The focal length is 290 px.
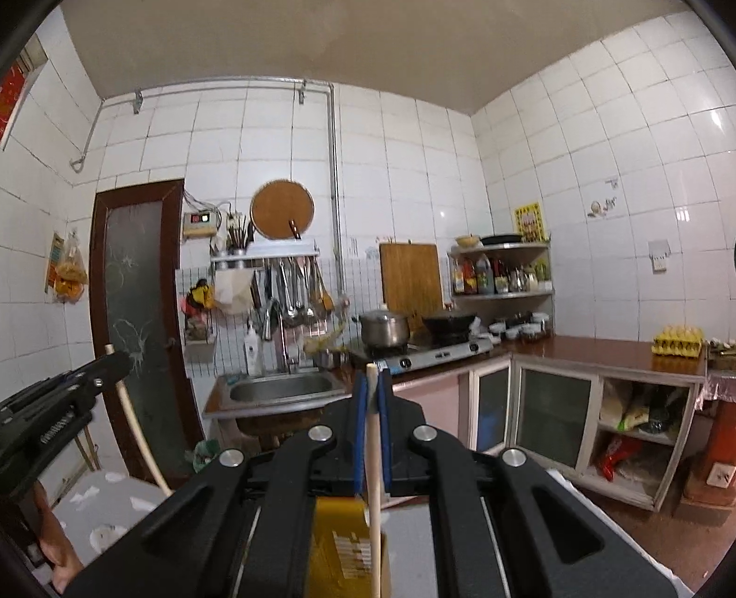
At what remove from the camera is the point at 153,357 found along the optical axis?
1.261m

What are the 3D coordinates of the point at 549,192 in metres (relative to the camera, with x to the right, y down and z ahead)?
(1.263, -0.750, 1.622)

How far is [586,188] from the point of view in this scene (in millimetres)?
1344

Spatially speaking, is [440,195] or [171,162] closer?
[171,162]

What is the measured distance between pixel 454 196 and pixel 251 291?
1599 millimetres

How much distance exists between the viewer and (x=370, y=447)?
0.110 metres

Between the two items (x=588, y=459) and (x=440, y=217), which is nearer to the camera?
(x=588, y=459)

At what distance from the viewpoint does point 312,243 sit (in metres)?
1.571

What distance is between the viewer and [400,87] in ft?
5.854

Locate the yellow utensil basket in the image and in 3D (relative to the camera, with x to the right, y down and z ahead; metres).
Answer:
(341,547), at (-0.032, 0.291, 0.244)

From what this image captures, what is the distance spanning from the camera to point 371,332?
1.362 meters

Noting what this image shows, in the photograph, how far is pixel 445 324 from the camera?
1469 mm

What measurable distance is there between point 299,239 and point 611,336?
6.459ft

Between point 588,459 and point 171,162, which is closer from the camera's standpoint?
point 588,459

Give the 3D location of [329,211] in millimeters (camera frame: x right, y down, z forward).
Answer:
(-228, -522, 1653)

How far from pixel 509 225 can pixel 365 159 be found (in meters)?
1.203

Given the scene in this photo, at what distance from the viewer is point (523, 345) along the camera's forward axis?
1.558 meters

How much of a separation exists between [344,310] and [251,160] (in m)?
1.057
